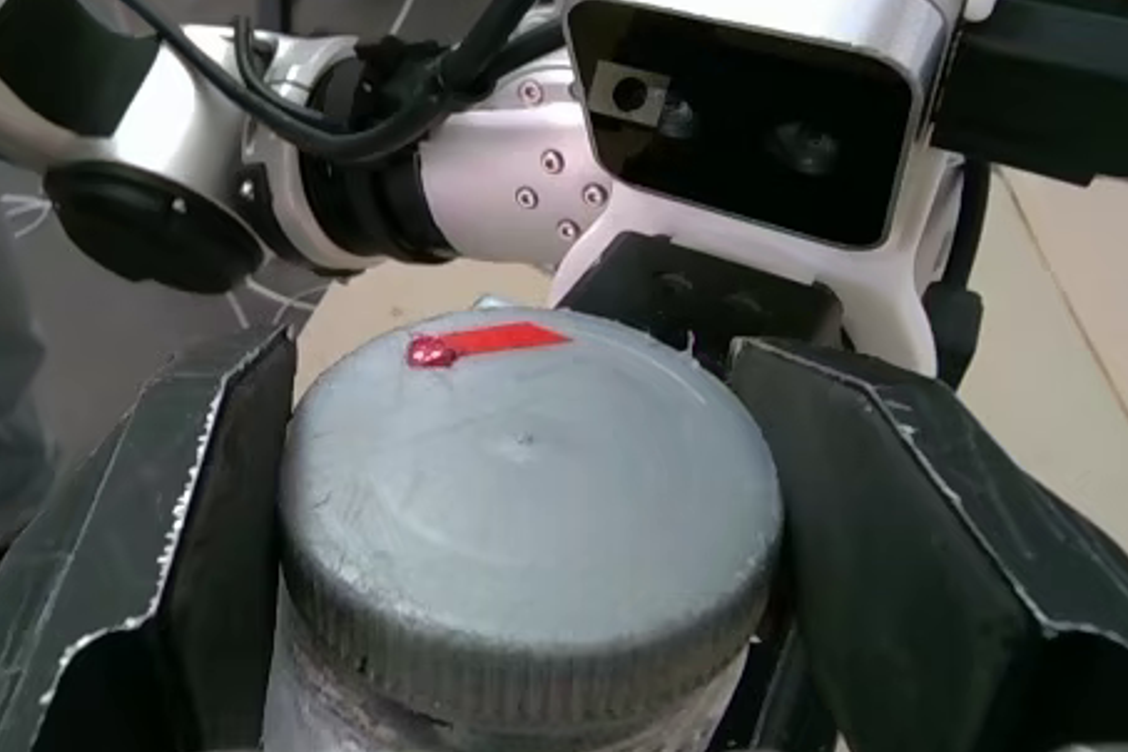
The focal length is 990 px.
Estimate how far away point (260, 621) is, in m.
0.078
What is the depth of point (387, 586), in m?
0.073
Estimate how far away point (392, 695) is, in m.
0.073
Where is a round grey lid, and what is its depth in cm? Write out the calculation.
Position in the image: (534, 531)
Endpoints: (282, 519), (780, 519)
Span in the image = 780 - 282 = 498 px
True span ≈ 4.1 cm
Distance from the camera = focal length * true span / span in the image = 990 * 4.1 / 498 = 8.2 cm
